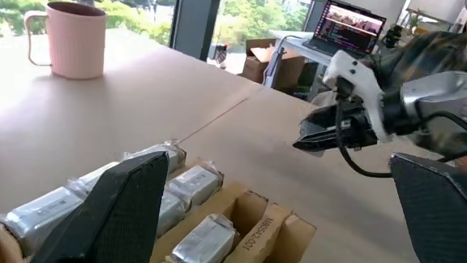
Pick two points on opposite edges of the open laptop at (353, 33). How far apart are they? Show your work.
Physical size ≈ 26.5 cm
Edge pixels: (319, 21), (376, 42)
Size in the image = sqrt((376 - 319)^2 + (42 - 21)^2) = 61 px
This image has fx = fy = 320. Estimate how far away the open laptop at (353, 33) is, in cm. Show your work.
Distance from the camera = focal length * physical size / size in the image = 320 * 26.5 / 61 = 139.0 cm
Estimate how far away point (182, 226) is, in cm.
22.7
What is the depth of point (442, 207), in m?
0.075
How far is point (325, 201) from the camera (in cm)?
36.4
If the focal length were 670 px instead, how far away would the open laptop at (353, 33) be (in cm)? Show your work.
Distance from the camera = focal length * physical size / size in the image = 670 * 26.5 / 61 = 291.1 cm
